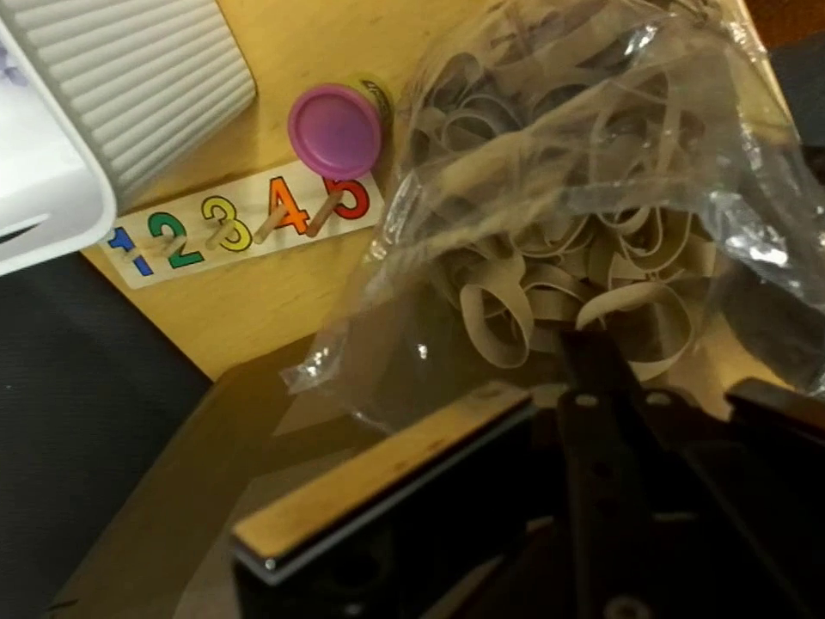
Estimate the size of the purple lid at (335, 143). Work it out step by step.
True size ≈ 5.0 cm
Edges: (335, 84), (335, 179)
Size in the image = 179 - 84 = 95 px
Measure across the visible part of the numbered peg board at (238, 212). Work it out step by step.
True size ≈ 5.4 cm
Edges: (230, 182), (251, 257)
Size in the image = √((251 - 230)² + (257 - 182)²) = 78 px
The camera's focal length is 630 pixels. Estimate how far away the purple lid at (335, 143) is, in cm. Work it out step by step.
Depth = focal length · true size / size in the image = 630 · 5.0 / 95 = 33.2 cm
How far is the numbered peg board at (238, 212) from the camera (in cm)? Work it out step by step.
Depth = focal length · true size / size in the image = 630 · 5.4 / 78 = 43.6 cm
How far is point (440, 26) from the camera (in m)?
0.346
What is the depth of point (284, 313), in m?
0.471
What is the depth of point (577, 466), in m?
0.098
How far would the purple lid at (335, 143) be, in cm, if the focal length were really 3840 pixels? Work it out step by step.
Depth = focal length · true size / size in the image = 3840 · 5.0 / 95 = 202.1 cm
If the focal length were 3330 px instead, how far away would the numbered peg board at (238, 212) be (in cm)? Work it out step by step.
Depth = focal length · true size / size in the image = 3330 · 5.4 / 78 = 230.5 cm
